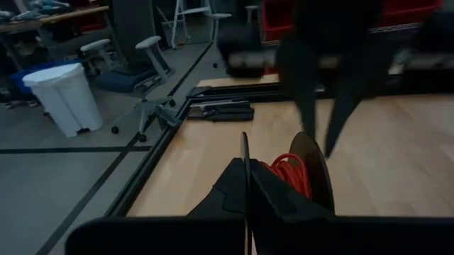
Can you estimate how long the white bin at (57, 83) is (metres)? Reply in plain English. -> around 0.64m
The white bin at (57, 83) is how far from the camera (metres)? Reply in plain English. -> Roughly 1.91m from the viewpoint.
